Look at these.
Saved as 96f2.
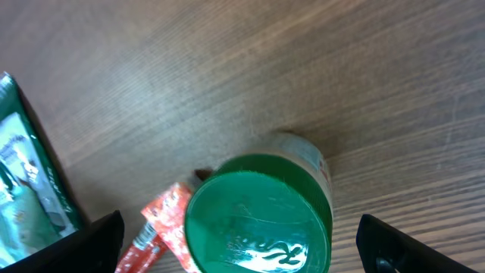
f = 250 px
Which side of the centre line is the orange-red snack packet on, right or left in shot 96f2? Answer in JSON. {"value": "left"}
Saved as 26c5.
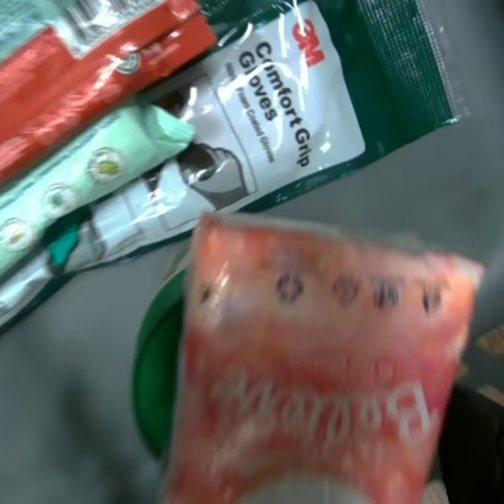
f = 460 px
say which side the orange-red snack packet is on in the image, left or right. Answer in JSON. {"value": "right"}
